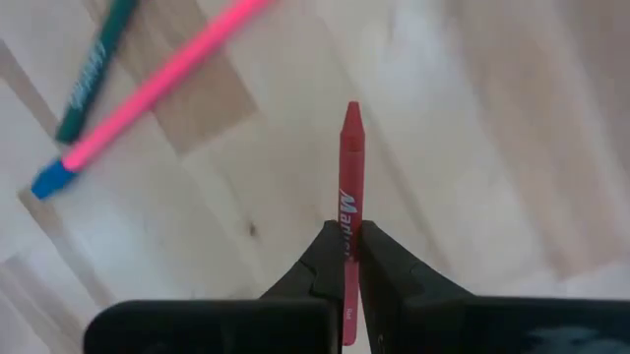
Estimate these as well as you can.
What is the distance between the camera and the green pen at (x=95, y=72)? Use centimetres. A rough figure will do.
The depth is 14 cm.
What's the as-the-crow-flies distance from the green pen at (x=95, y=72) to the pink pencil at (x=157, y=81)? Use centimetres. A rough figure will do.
It comes to 3 cm.
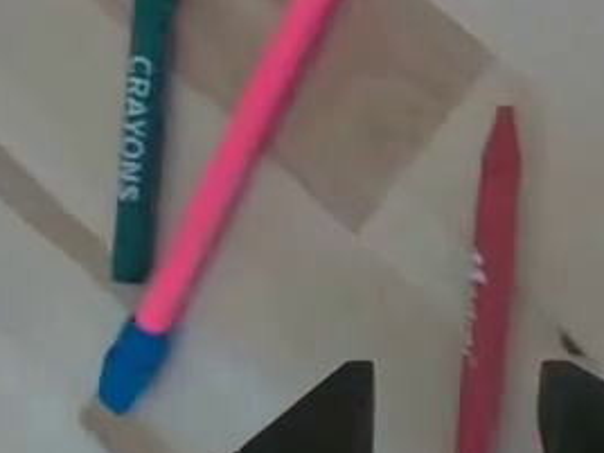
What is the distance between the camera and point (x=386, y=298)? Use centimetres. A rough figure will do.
The depth is 16 cm.
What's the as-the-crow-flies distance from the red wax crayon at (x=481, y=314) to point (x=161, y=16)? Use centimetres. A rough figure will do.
It comes to 9 cm.
